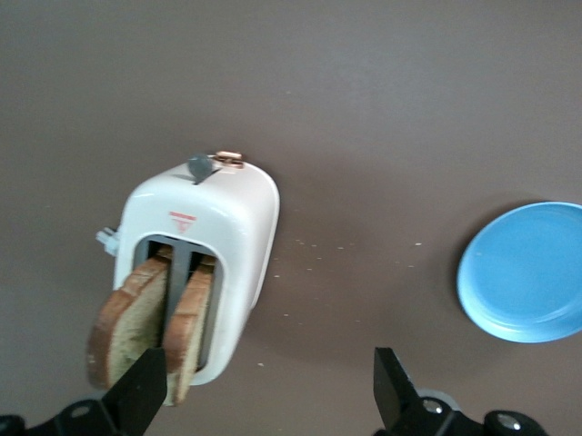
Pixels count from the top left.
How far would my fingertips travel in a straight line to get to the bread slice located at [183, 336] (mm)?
142 millimeters
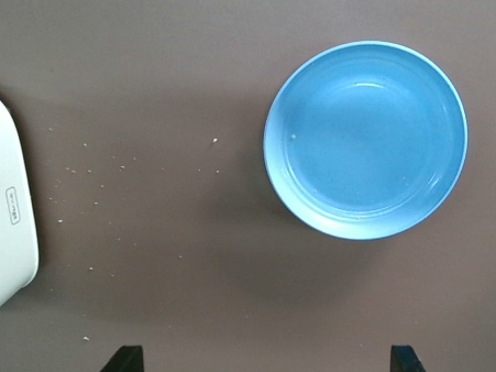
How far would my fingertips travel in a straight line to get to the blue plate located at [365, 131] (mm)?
306 millimeters
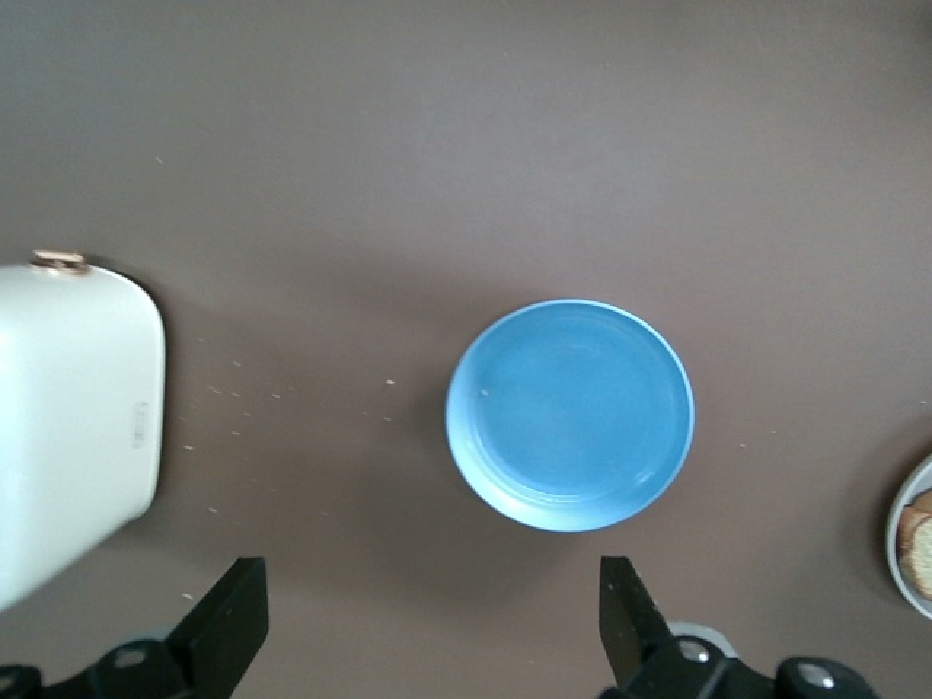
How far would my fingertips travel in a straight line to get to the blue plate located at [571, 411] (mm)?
325 millimeters
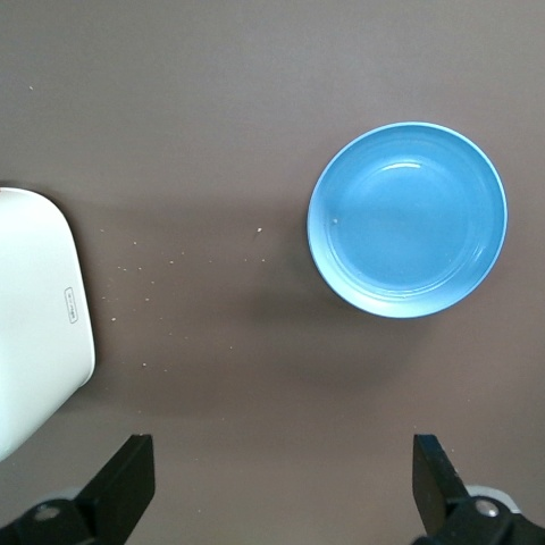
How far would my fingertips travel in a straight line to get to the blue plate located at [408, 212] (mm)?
336 millimeters
